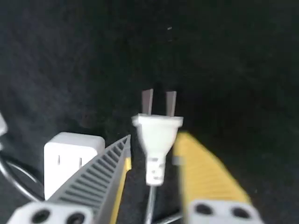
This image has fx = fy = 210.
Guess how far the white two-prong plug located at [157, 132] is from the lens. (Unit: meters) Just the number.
0.113
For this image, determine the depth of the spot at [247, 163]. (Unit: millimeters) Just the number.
133
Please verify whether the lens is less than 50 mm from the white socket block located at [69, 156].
No.
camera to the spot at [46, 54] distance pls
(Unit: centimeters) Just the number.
12.1
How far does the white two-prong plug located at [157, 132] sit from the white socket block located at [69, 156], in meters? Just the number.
0.051
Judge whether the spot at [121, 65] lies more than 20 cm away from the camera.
No.
